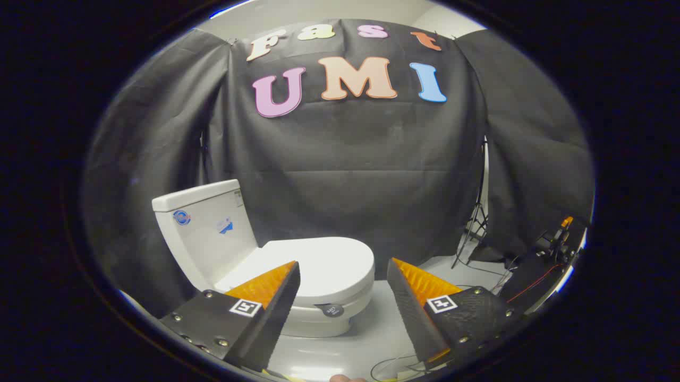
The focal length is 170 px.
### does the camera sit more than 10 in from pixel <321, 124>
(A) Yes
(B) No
A

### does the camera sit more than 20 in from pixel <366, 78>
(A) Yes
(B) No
A

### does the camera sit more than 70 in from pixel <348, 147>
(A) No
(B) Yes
A

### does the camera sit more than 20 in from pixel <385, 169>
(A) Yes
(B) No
A

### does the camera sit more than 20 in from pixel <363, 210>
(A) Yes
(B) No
A

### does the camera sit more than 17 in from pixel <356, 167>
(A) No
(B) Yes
B

